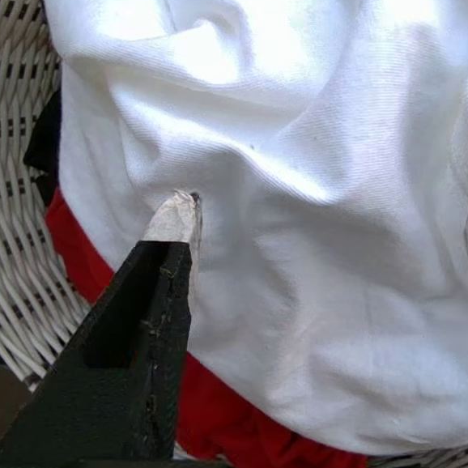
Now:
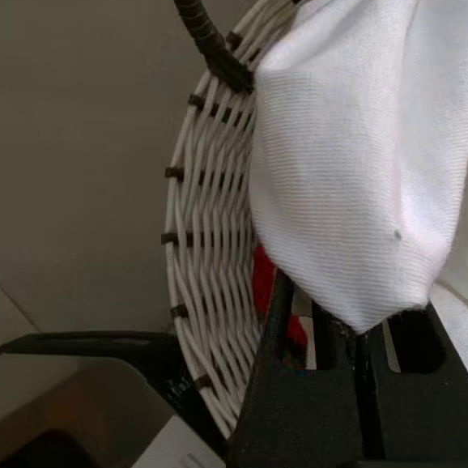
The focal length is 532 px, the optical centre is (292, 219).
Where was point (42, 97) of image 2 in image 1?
out of view
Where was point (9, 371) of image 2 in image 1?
out of view
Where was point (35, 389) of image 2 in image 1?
out of view
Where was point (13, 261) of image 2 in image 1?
out of view
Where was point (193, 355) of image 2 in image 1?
[15, 359]
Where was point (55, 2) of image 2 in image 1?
out of view
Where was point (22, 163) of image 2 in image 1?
out of view
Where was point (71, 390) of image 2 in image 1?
out of view
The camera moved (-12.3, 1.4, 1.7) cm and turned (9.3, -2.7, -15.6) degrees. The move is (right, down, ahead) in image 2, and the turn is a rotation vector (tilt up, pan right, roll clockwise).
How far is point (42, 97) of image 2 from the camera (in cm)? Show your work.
Same point in image 1: out of view, so can't triangulate
Estimated depth ~ 72.3 cm
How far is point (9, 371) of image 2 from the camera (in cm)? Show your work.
Same point in image 1: out of view, so can't triangulate
Estimated depth ~ 45.5 cm
